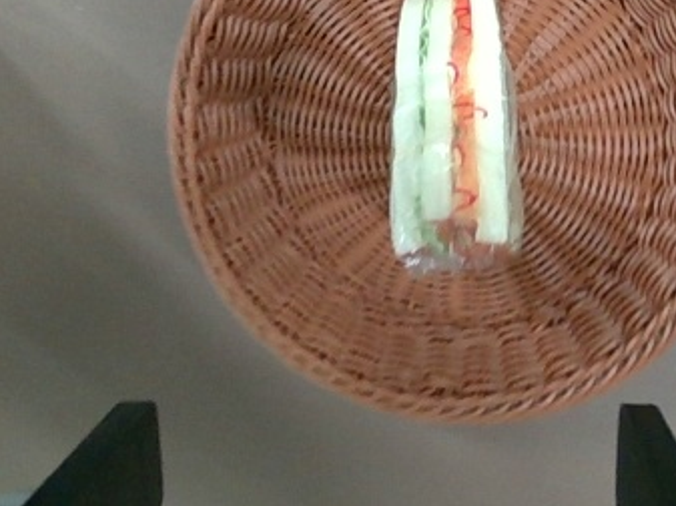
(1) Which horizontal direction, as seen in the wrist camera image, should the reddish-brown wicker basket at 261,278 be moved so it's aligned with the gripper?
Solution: right
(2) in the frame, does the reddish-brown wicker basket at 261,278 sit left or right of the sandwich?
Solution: left
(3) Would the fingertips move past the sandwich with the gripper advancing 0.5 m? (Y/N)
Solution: Y
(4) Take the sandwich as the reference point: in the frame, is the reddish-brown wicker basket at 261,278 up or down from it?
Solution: down
